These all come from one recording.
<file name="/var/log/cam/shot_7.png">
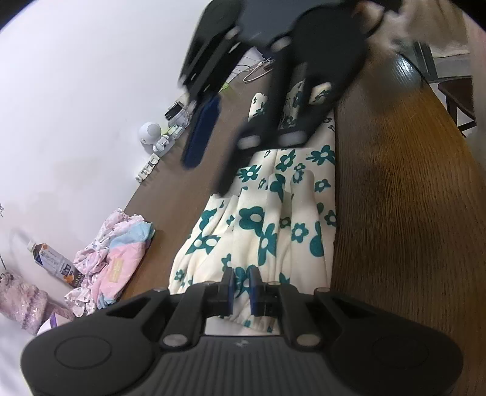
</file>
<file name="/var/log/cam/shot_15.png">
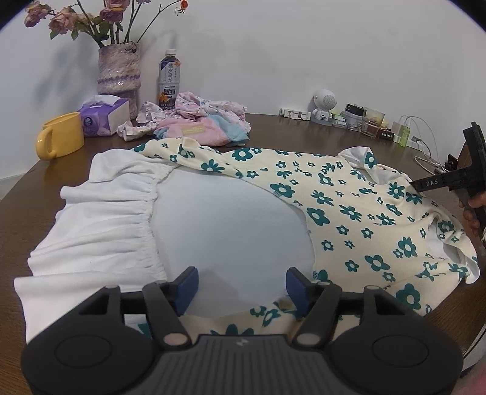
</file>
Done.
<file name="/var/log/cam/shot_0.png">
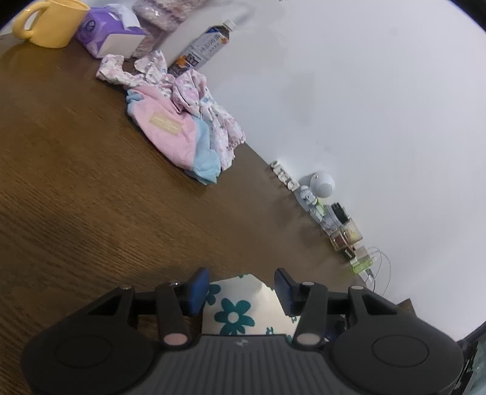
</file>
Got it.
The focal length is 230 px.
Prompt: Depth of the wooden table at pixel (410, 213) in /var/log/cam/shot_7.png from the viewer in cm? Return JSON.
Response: {"value_cm": 13.3}

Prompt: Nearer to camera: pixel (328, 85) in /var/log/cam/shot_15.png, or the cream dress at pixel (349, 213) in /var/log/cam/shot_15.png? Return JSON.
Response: {"value": "cream dress at pixel (349, 213) in /var/log/cam/shot_15.png"}

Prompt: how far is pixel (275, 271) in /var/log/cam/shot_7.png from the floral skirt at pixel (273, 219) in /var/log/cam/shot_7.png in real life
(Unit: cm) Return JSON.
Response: {"value_cm": 4.1}

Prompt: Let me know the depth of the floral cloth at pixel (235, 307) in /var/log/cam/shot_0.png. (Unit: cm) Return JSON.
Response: {"value_cm": 15.5}

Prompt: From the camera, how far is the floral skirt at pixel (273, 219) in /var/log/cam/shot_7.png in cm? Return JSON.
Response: {"value_cm": 17.2}

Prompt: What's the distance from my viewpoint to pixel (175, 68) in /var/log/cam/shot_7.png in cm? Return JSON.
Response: {"value_cm": 81.8}

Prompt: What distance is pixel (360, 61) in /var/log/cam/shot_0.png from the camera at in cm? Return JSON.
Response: {"value_cm": 46.6}

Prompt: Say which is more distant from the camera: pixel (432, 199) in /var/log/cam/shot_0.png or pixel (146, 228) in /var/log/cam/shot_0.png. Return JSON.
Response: {"value": "pixel (432, 199) in /var/log/cam/shot_0.png"}

